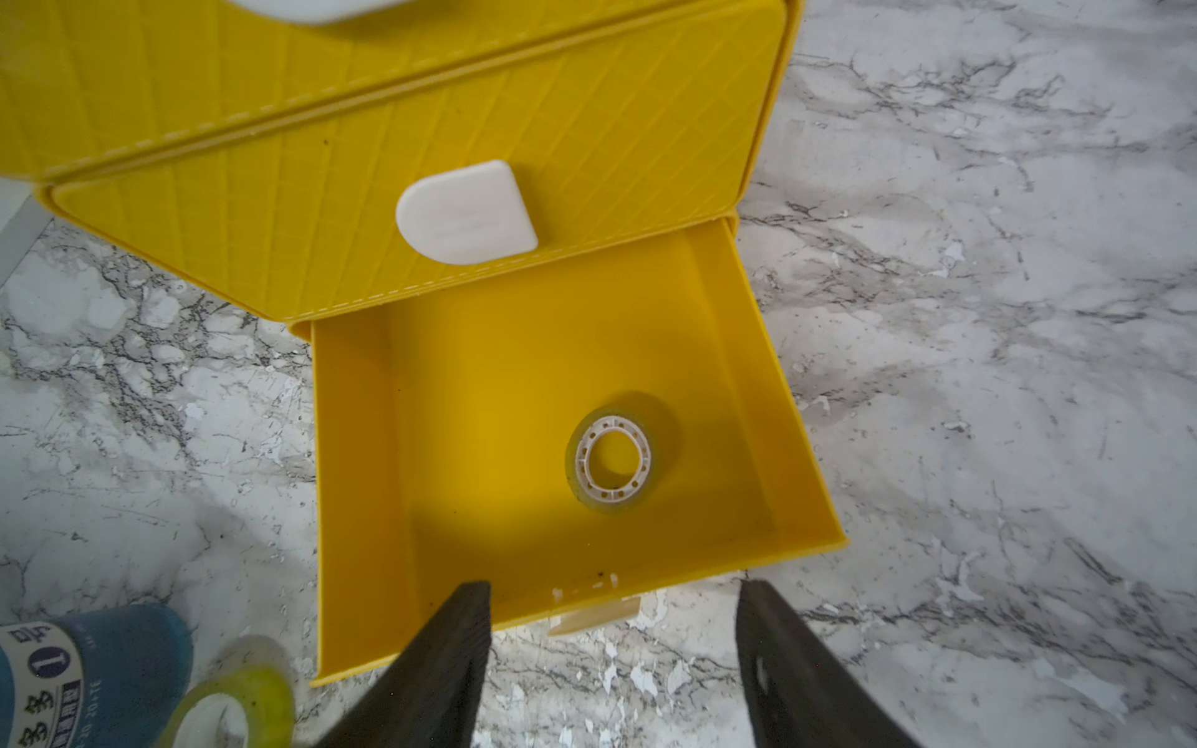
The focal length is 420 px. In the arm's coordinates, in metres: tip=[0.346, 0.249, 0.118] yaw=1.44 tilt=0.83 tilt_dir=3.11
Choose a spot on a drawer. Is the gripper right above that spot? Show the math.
Drawer: pixel (621, 120)
Going straight down, the gripper lands at: (619, 586)
Gap right in the image ≈ 0.006 m
Gap up in the image ≈ 0.112 m
Image right, in the arm's axes = (cos(yaw), sin(yaw)) = (cos(1.44), sin(1.44)) = (0.130, 0.991)
Image up, in the arm's axes = (-sin(yaw), cos(yaw)) = (-0.991, 0.130)
Move = gap right * image right + gap up * image up = 0.006 * (0.130, 0.991) + 0.112 * (-0.991, 0.130) = (-0.110, 0.021) m
New position = tip + move = (0.346, 0.249) + (-0.110, 0.021) = (0.236, 0.270) m
Length of the move = sqrt((-0.110)^2 + 0.021^2) = 0.112 m
Lined up (within 0.02 m)? 0.112 >= 0.02, so no
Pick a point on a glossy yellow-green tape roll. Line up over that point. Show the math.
Glossy yellow-green tape roll: pixel (243, 705)
Going straight down, the gripper lands at: (619, 586)
Gap right in the image ≈ -0.166 m
Gap up in the image ≈ -0.050 m
Image right, in the arm's axes = (cos(yaw), sin(yaw)) = (cos(1.44), sin(1.44)) = (0.130, 0.991)
Image up, in the arm's axes = (-sin(yaw), cos(yaw)) = (-0.991, 0.130)
Move = gap right * image right + gap up * image up = -0.166 * (0.130, 0.991) + (-0.050) * (-0.991, 0.130) = (0.028, -0.171) m
New position = tip + move = (0.346, 0.249) + (0.028, -0.171) = (0.374, 0.078) m
Length of the move = sqrt(0.028^2 + (-0.171)^2) = 0.173 m
Lined up to begin with (within 0.02 m)? 0.173 >= 0.02, so no
